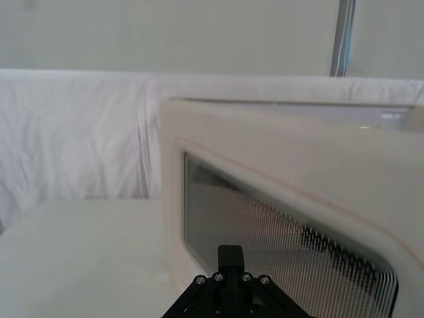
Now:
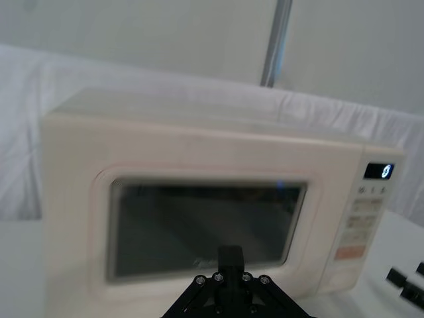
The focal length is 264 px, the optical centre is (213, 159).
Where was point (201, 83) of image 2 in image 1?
[269, 80]
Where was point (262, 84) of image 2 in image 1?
[331, 75]
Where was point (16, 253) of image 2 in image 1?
[137, 218]
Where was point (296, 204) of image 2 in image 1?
hidden
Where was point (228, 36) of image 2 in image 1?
[294, 36]
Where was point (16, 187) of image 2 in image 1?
[131, 176]
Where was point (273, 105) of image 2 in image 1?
[341, 92]
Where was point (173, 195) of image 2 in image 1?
hidden
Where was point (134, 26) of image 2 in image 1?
[210, 42]
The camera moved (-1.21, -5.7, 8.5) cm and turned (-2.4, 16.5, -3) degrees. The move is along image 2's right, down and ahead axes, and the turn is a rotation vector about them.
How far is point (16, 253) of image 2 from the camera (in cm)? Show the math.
In image 1: (137, 218)
Lens distortion: small
With the camera's turn undone = (137, 218) rotated by (2.4, -16.5, 3) degrees = (42, 207)
Parallax in y = 207 − 253 = -46 px
Pixels from centre = 207 − 159 = 48 px
Depth = (focal length × move down − pixels from centre × move ahead) ÷ parallax = (264 × (-5.7) − 48 × 8.5) ÷ (-46) = (-1504.8 − 408) ÷ (-46) = -1912.8 ÷ (-46) = 41.6 cm
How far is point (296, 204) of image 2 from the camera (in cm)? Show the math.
In image 1: hidden, so can't triangulate
Estimated depth ≈ 33.5 cm
